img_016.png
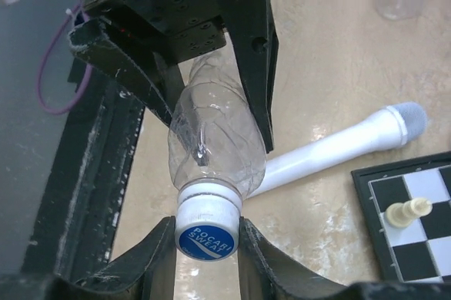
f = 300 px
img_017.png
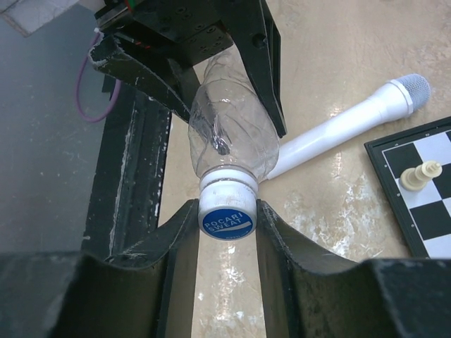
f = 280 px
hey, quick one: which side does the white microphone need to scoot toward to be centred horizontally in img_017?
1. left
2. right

1

